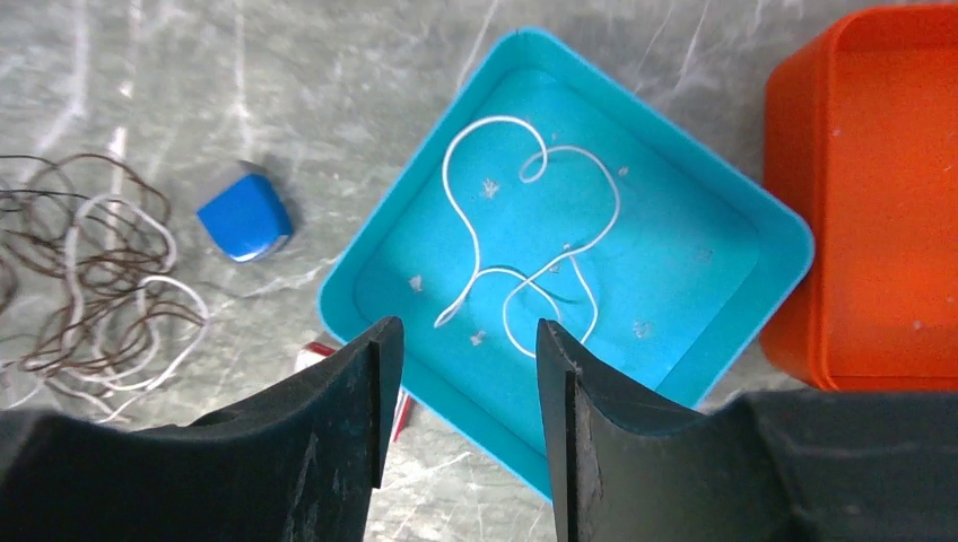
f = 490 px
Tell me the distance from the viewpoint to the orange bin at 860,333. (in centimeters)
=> It's about 27.7 cm away.
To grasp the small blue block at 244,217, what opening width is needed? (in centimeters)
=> Around 4.6 cm across.
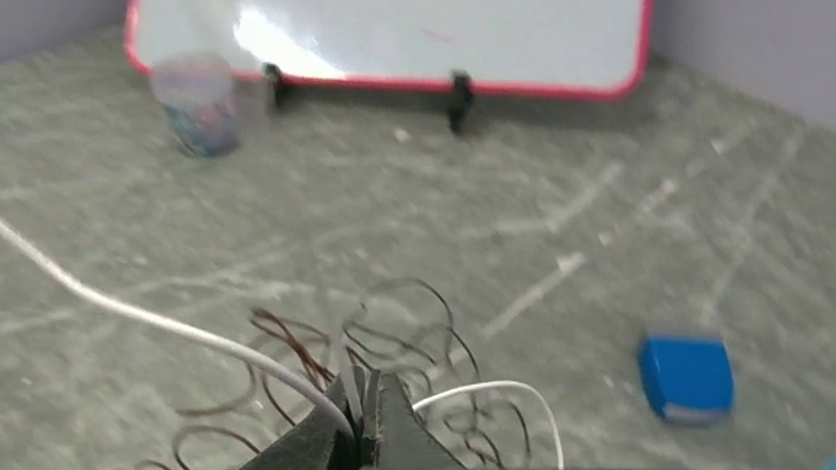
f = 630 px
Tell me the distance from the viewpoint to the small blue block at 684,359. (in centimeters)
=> It's about 33.7 cm away.
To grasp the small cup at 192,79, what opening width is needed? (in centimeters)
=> Around 5.0 cm across.
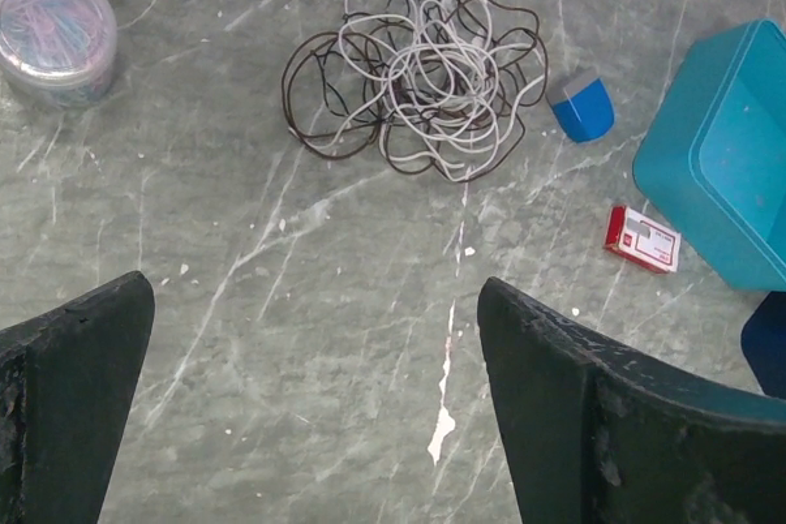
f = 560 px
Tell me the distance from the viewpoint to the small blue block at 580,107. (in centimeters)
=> It's about 44.3 cm away.
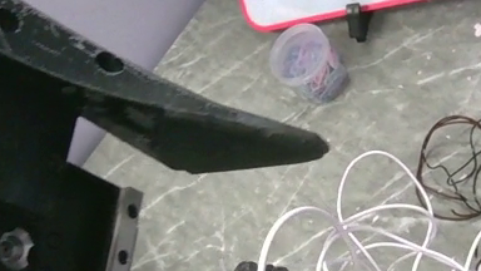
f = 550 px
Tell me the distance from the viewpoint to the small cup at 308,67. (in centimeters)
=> It's about 50.5 cm away.
